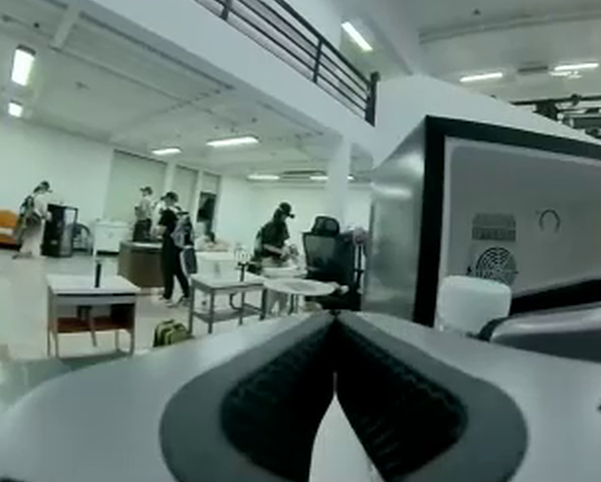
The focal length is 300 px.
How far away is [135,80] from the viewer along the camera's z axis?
2741 mm

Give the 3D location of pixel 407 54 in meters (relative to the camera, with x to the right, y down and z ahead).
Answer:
(1.978, -3.387, 4.591)

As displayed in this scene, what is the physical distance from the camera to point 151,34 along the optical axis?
1718mm

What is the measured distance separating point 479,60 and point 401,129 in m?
3.106

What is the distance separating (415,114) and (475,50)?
266.1 centimetres

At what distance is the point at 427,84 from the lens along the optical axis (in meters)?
3.715

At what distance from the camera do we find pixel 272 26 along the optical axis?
2.555 meters

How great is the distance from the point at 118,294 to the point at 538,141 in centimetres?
231.3

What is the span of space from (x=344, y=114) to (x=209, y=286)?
8.697 feet

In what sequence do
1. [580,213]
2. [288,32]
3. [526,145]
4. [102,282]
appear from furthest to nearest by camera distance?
[288,32]
[102,282]
[580,213]
[526,145]

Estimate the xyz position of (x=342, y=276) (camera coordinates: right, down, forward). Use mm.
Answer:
(394, 350, 2924)

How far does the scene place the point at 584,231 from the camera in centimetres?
44.0

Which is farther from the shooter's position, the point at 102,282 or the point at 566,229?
the point at 102,282

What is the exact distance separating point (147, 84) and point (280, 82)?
59.95 inches

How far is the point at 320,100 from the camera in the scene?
3214 mm

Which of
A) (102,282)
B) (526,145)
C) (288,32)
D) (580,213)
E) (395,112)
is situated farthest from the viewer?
(395,112)

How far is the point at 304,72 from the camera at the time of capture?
3.114 meters

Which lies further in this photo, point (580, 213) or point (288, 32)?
point (288, 32)

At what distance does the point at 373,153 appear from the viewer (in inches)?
165.61

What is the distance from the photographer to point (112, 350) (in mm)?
2080

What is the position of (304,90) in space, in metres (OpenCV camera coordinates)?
(0.023, -1.624, 2.977)

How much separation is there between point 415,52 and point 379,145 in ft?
8.297

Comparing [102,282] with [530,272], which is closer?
[530,272]
